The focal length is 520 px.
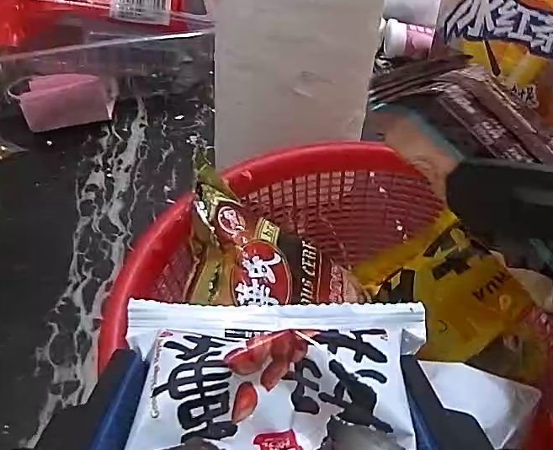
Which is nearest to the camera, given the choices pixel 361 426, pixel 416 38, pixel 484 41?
pixel 361 426

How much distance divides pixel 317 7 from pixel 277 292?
0.114 m

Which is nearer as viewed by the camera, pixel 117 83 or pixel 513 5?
pixel 513 5

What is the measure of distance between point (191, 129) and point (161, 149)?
0.085 feet

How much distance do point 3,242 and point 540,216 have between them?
0.231m

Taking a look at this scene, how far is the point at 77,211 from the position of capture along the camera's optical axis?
25.0cm

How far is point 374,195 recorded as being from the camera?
8.16 inches

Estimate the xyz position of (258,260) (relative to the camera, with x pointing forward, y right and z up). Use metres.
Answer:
(0.153, -0.005, -0.011)

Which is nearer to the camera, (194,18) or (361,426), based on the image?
(361,426)

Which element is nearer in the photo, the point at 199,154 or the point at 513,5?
the point at 513,5

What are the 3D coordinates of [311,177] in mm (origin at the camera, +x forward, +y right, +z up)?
(200, 14, 18)

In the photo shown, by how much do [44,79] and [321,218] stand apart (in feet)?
0.618

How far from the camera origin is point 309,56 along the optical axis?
0.674 feet

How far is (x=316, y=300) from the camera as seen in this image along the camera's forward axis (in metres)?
0.156

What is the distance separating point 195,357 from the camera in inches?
4.02

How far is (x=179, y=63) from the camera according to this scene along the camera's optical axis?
0.316 meters

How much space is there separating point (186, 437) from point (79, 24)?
0.277 metres

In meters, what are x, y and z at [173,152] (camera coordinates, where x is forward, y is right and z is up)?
(0.290, -0.058, 0.041)

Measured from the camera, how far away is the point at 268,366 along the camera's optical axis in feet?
0.330

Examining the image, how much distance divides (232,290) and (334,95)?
112mm

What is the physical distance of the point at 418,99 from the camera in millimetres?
135

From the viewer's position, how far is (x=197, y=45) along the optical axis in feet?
1.018

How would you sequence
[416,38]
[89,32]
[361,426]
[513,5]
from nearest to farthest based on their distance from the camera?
1. [361,426]
2. [513,5]
3. [89,32]
4. [416,38]
